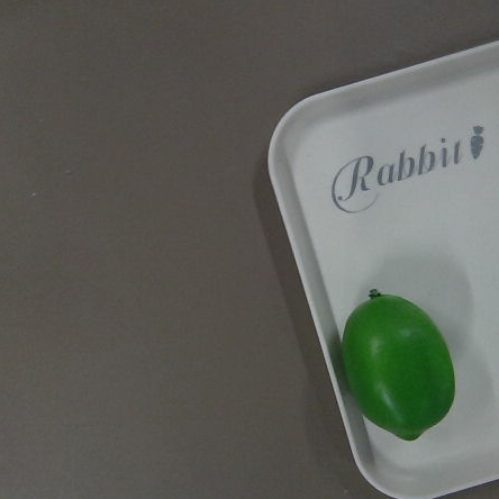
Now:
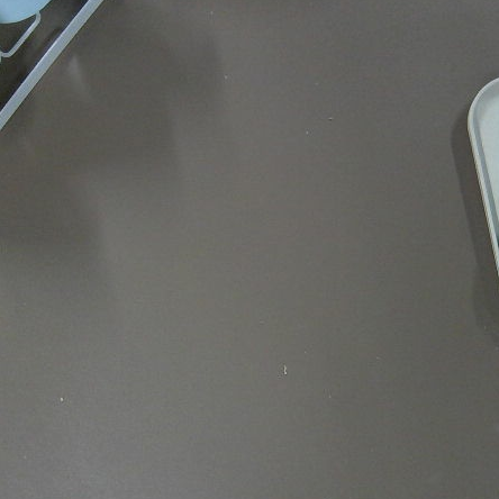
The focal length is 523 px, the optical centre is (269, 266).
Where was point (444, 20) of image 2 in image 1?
[228, 14]
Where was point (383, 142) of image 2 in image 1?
[152, 203]
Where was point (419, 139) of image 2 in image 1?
[205, 196]
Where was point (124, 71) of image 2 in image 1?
out of view
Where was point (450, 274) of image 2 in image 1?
[267, 392]
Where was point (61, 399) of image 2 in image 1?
out of view
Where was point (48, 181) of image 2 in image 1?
out of view
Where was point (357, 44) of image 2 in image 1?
[99, 57]
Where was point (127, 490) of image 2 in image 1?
out of view
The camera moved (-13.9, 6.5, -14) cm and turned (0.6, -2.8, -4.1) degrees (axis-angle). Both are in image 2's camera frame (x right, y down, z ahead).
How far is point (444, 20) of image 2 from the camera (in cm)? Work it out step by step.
Match in image 1: (228, 14)
Lens distortion: small
Corrected for the turn = (228, 14) rotated by (-0.6, 2.8, 4.1) degrees = (272, 20)
Shift in x = 272 - 444 = -172 px
Pixels from centre = 272 - 269 = 3 px
Depth = (focal length * move right - pixels from centre * move ahead) / shift = (523 * (-13.9) - 3 * (-14)) / (-172) = (-7269.7 - (-42)) / (-172) = -7227.7 / (-172) = 42.0 cm
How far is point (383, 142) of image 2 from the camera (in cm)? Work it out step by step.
Match in image 1: (152, 203)
Lens distortion: small
Corrected for the turn = (152, 203) rotated by (-0.6, 2.8, 4.1) degrees = (183, 202)
Shift in x = 183 - 383 = -200 px
Pixels from centre = 183 - 269 = -86 px
Depth = (focal length * move right - pixels from centre * move ahead) / shift = (523 * (-13.9) - (-86) * (-14)) / (-200) = (-7269.7 - 1204) / (-200) = -8473.7 / (-200) = 42.4 cm
